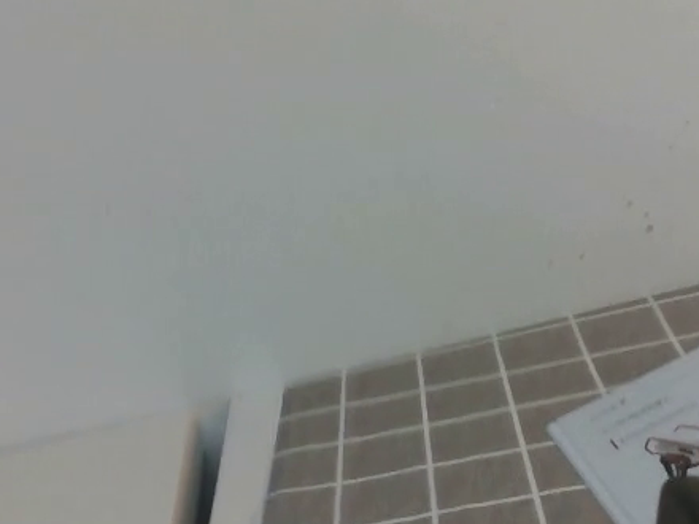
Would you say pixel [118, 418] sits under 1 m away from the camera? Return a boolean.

True

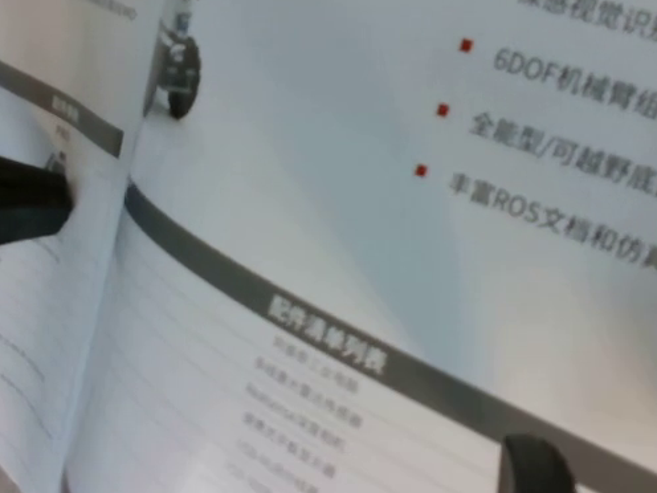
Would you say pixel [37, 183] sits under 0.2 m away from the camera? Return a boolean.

False

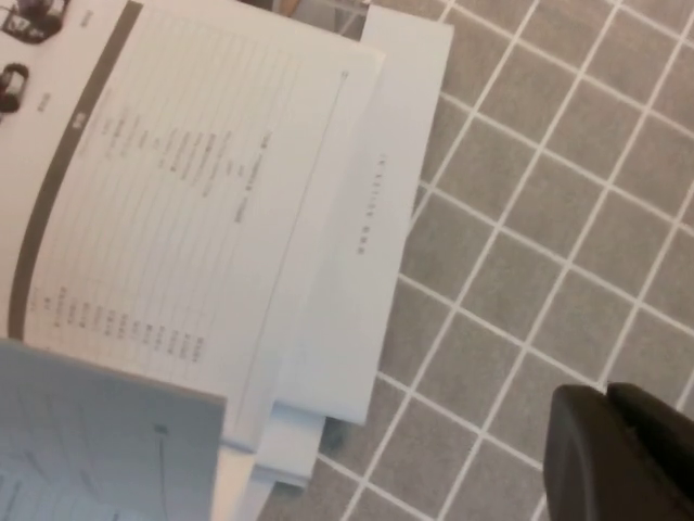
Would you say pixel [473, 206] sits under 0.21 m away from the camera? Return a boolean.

False

